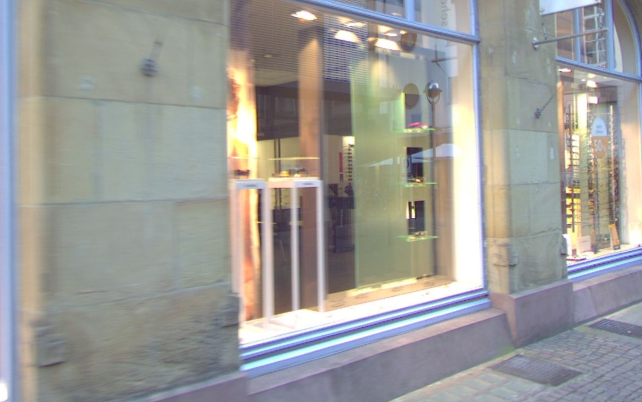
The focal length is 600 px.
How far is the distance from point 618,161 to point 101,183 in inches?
286

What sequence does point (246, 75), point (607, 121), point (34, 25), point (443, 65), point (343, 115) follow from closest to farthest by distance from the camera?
point (34, 25) < point (246, 75) < point (443, 65) < point (607, 121) < point (343, 115)

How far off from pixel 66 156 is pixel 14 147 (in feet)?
0.81

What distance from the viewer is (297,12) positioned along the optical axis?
4079mm

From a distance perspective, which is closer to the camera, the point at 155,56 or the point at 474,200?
the point at 155,56

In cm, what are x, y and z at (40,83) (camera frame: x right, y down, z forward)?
(-119, -48, 242)

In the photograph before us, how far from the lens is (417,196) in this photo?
5630 mm

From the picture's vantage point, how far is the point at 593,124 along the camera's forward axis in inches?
298

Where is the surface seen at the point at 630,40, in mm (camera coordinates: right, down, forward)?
(3956, -2013, 8240)

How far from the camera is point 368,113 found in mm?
13032

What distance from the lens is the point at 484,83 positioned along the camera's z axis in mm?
5329

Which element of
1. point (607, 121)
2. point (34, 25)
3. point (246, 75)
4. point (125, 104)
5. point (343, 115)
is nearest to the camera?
point (34, 25)

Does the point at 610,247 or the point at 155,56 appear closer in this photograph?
the point at 155,56

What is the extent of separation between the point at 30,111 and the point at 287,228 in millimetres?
8279

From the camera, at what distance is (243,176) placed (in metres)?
3.59

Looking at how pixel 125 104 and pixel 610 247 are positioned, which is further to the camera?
pixel 610 247

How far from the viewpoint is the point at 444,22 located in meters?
5.56

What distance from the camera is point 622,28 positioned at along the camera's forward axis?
324 inches

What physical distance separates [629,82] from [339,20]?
5.46 meters

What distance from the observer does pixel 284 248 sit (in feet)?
34.6

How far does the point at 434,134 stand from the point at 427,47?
2.46 ft

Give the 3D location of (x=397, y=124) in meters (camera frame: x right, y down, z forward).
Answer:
(0.65, -0.65, 5.37)

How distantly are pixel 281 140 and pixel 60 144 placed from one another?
10198 millimetres
